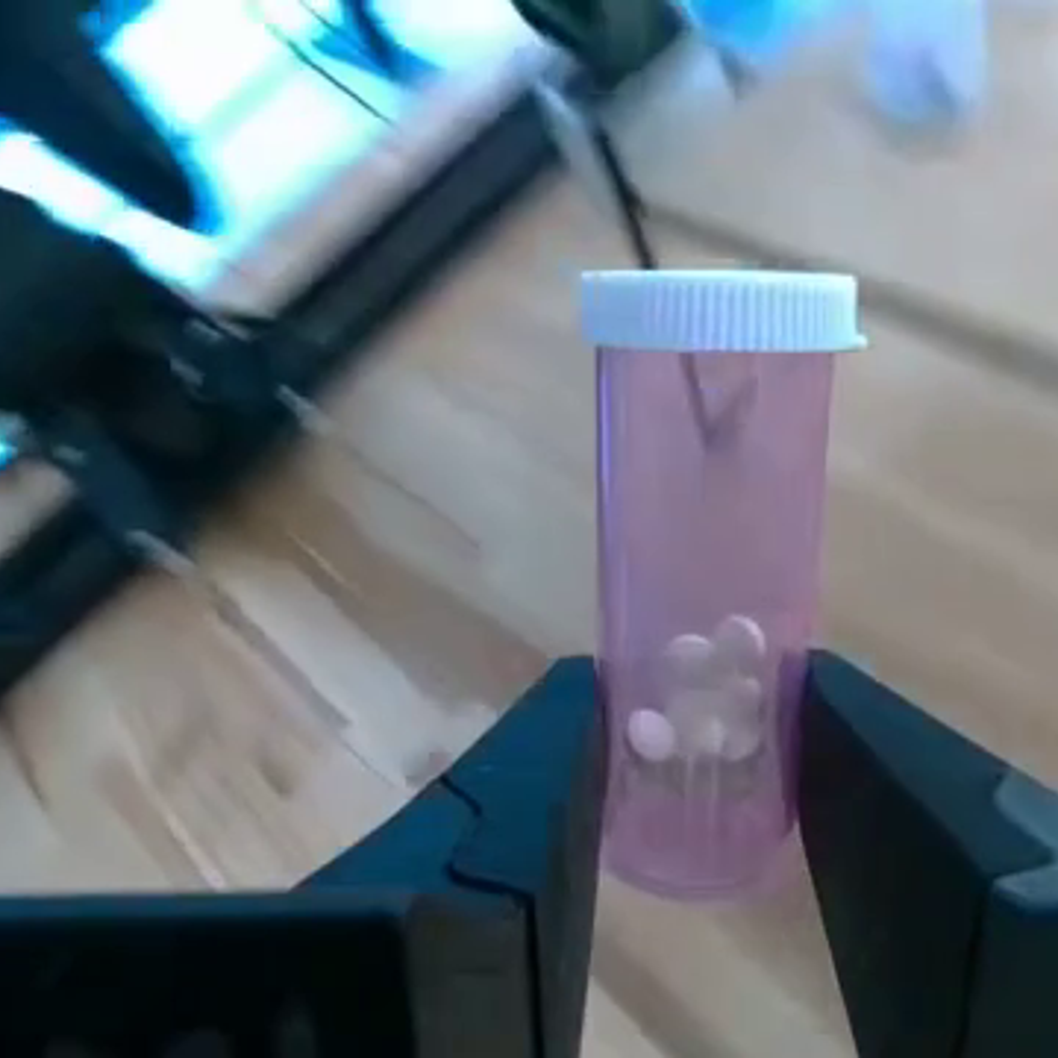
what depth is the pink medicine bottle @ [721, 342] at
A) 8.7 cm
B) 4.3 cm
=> A)
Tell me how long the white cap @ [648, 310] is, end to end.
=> 2.6 cm
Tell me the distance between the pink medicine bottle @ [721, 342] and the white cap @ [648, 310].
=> 0.7 cm
